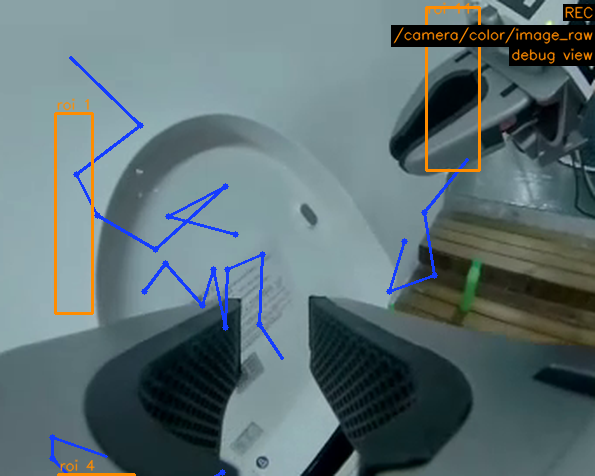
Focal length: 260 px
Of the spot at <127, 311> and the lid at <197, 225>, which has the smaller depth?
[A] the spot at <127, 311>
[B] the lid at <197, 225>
[A]
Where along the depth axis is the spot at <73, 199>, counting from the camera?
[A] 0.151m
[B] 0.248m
[B]
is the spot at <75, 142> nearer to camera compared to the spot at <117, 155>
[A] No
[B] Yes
[B]
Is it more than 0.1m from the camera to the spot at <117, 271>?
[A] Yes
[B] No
[A]
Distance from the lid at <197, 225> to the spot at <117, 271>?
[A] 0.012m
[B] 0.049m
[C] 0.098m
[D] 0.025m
[C]
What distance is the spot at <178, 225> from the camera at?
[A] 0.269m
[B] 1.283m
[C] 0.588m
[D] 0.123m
[A]
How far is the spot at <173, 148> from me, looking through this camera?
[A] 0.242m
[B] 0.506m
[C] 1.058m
[A]
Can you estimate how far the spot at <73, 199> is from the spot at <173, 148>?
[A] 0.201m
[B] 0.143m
[B]
